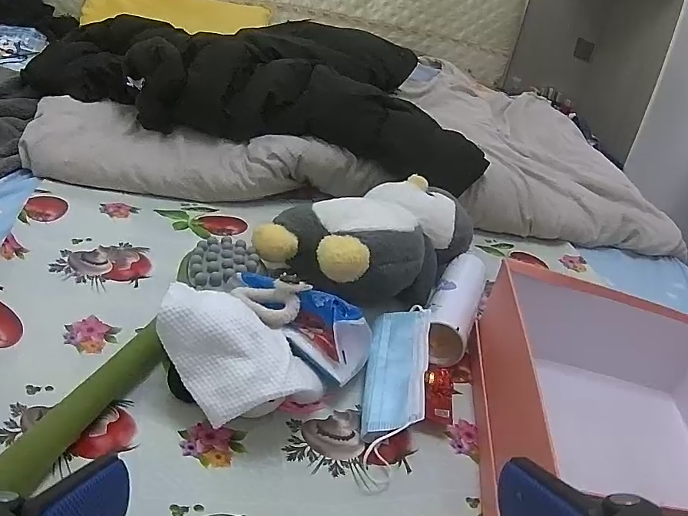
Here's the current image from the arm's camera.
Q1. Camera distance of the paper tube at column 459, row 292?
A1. Roughly 67.5 cm.

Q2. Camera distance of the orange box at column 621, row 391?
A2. Roughly 65.8 cm.

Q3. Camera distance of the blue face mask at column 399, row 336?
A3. Roughly 60.6 cm.

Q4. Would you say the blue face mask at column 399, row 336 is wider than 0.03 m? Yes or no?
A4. Yes.

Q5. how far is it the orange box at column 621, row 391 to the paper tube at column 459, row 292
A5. Roughly 25.2 cm.

